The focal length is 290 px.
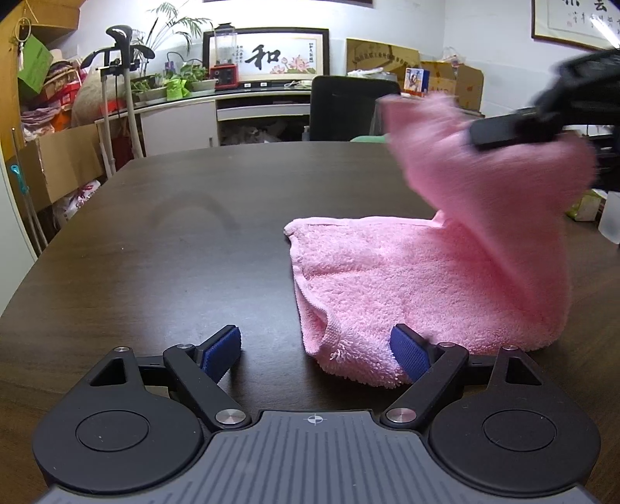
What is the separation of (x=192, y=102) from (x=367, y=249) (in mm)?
1443

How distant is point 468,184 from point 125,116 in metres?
1.681

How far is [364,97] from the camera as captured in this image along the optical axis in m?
1.211

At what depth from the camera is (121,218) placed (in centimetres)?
28.3

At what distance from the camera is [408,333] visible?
0.126m

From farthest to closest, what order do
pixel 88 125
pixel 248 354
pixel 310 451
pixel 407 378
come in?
pixel 88 125, pixel 248 354, pixel 407 378, pixel 310 451

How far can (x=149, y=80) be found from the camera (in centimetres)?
121.6

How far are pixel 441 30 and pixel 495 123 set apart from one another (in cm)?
250.7

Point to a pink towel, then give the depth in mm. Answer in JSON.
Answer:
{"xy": [406, 278], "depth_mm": 191}

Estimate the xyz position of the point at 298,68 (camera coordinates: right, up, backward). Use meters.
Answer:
(-0.121, 1.337, -1.658)

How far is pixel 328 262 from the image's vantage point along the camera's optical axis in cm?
20.5

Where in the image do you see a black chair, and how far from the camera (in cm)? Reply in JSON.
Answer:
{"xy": [349, 105], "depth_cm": 122.3}

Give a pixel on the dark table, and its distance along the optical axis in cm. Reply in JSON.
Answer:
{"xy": [174, 232], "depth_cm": 25.8}

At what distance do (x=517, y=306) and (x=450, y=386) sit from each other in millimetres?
129

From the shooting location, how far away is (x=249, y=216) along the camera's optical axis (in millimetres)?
288

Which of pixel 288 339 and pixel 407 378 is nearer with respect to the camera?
pixel 407 378

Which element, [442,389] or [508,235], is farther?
[508,235]

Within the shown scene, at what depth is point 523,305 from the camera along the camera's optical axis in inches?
6.30

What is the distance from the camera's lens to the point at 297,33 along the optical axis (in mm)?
1524

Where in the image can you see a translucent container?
[610,217]

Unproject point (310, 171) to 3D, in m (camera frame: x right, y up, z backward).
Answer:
(-0.008, 0.130, -0.399)
